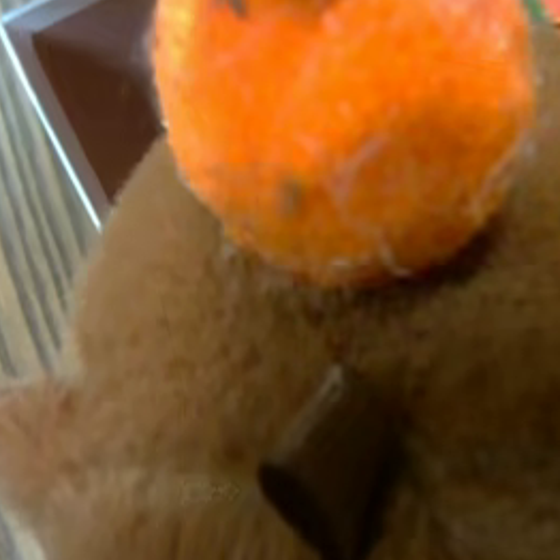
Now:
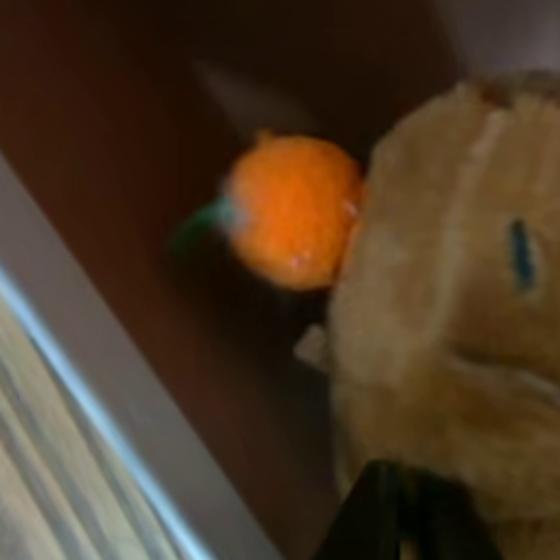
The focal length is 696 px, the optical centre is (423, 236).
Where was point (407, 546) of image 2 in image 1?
on the gripper
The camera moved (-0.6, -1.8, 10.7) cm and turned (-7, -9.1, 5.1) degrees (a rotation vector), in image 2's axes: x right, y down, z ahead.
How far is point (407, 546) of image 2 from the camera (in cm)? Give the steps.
Match in image 1: it moves with the camera, so can't triangulate
Depth by eye ≈ 7.9 cm
